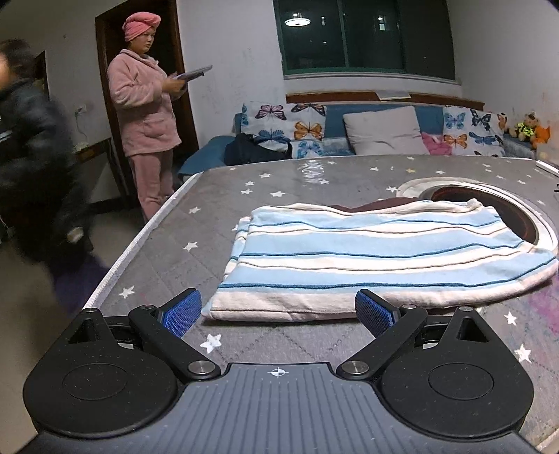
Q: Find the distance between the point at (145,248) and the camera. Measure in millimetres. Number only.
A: 371
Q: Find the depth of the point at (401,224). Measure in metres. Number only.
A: 0.322
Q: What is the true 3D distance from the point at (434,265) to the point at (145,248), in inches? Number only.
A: 15.7
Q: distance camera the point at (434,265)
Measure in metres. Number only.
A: 0.246
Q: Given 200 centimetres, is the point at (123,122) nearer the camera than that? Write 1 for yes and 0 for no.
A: 1
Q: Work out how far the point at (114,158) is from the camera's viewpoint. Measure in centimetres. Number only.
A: 211.5
